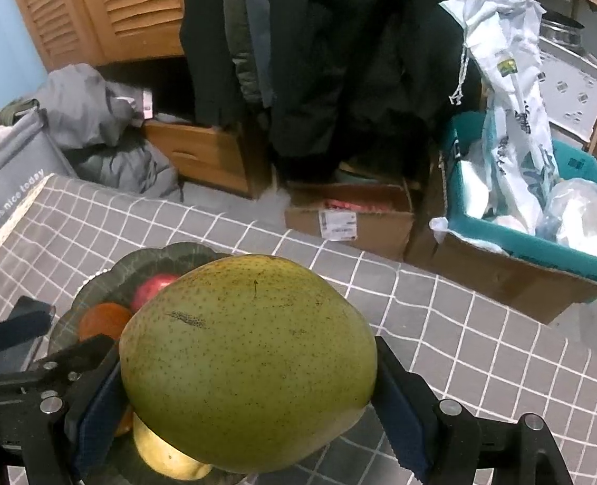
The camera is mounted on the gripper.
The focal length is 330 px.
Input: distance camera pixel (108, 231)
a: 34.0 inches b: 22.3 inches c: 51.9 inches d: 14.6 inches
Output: d
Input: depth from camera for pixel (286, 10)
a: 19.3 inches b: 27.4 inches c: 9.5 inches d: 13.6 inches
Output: d
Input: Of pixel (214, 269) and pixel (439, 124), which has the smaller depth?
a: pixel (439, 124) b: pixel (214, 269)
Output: b
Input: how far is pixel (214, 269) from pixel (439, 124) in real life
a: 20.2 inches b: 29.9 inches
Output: a
